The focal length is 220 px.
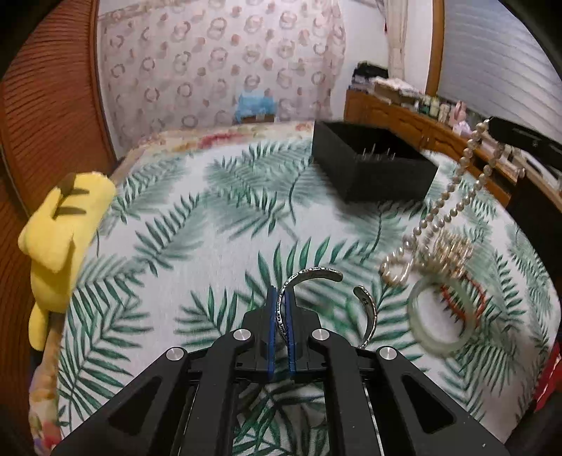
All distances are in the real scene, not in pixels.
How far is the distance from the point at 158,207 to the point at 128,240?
54mm

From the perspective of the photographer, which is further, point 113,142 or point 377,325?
point 113,142

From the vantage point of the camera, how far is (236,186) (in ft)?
0.80

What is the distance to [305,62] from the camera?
1.53 metres

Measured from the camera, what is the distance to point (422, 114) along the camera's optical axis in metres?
1.22

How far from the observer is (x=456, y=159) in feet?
3.15

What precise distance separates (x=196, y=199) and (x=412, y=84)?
90.25 inches

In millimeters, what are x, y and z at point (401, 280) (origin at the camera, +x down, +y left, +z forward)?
(35, -101, 158)

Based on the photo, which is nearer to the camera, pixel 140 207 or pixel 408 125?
pixel 140 207

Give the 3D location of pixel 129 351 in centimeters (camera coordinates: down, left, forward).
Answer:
(8.0, 10.6, 10.9)

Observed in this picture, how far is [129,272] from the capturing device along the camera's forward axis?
155 mm

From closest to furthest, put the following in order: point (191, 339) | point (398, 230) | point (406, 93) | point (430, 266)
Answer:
point (191, 339) → point (430, 266) → point (398, 230) → point (406, 93)

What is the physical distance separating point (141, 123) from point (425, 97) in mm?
2590

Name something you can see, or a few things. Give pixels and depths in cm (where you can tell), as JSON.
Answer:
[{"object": "pearl necklace", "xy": [455, 210]}, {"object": "silver bangle", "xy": [326, 294]}, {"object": "bed", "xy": [197, 218], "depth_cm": 20.4}]

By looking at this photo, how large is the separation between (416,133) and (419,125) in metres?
0.07

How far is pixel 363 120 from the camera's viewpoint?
5.762 ft

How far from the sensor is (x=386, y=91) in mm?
1345

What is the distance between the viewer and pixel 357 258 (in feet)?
0.57
